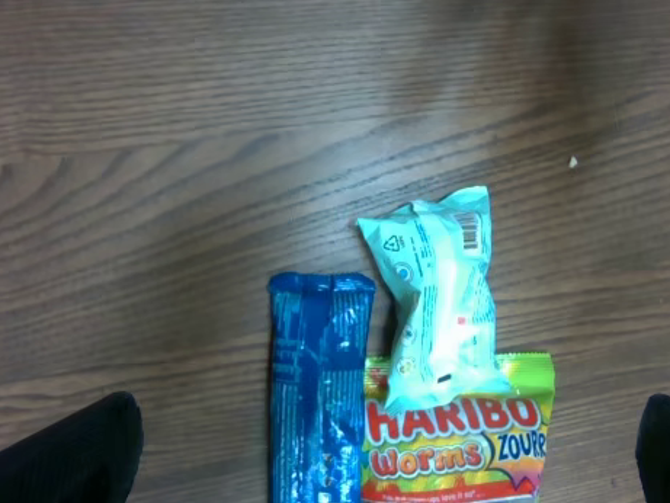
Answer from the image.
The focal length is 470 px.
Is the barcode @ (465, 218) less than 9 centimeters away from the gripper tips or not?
no
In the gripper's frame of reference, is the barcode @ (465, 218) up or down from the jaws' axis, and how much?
3.2 centimeters down
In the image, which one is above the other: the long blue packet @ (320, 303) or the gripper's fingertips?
the long blue packet @ (320, 303)
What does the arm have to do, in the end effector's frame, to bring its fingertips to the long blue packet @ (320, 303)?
3.6 centimeters to the left, 7.4 centimeters down, 16.3 centimeters forward
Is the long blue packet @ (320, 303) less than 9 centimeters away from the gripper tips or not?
no
